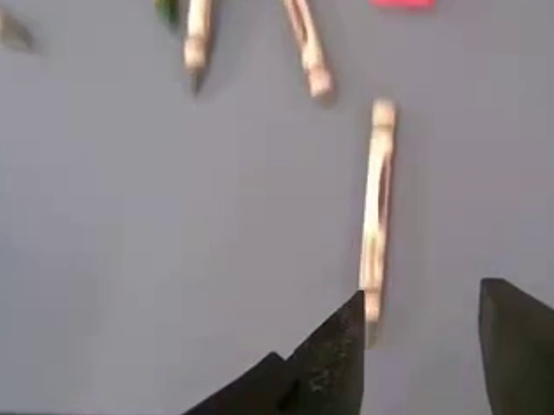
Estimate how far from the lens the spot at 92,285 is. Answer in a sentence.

The camera's distance to the spot at 92,285 comes out to 24.3 centimeters.

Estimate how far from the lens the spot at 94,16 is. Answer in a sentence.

The camera's distance to the spot at 94,16 comes out to 25.4 centimeters.

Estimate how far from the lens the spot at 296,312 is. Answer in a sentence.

The camera's distance to the spot at 296,312 comes out to 22.0 centimeters.

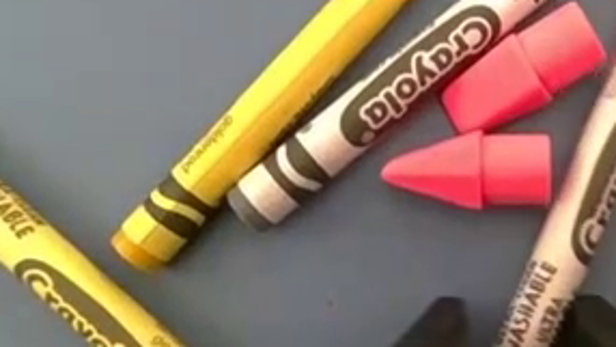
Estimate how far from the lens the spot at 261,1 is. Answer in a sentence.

The camera's distance to the spot at 261,1 comes out to 11.8 centimeters.

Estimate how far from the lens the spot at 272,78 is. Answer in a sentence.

The camera's distance to the spot at 272,78 comes out to 11.1 centimeters.

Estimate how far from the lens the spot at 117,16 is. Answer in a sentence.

The camera's distance to the spot at 117,16 comes out to 12.3 centimeters.

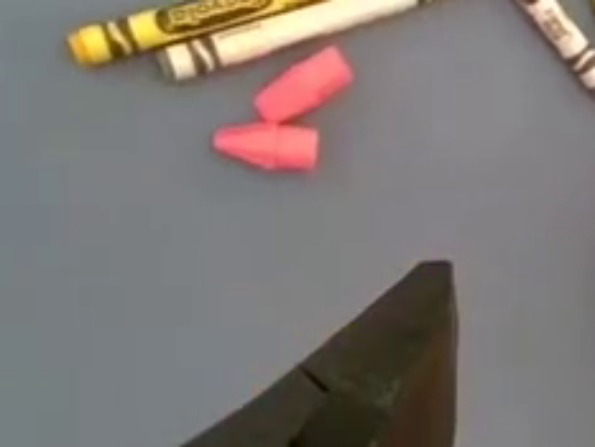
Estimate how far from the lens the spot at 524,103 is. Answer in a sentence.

The camera's distance to the spot at 524,103 comes out to 23.3 centimeters.

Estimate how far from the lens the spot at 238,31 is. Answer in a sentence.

The camera's distance to the spot at 238,31 comes out to 21.3 centimeters.

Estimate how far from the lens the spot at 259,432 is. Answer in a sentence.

The camera's distance to the spot at 259,432 comes out to 6.7 centimeters.

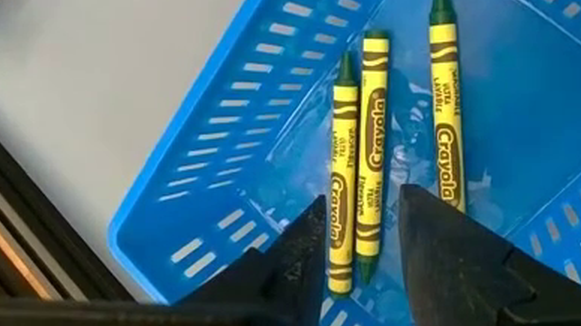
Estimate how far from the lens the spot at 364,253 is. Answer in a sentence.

The camera's distance to the spot at 364,253 comes out to 17.5 centimeters.

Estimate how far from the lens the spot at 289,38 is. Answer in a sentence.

The camera's distance to the spot at 289,38 comes out to 14.2 centimeters.

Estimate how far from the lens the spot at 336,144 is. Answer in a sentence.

The camera's distance to the spot at 336,144 comes out to 17.0 centimeters.

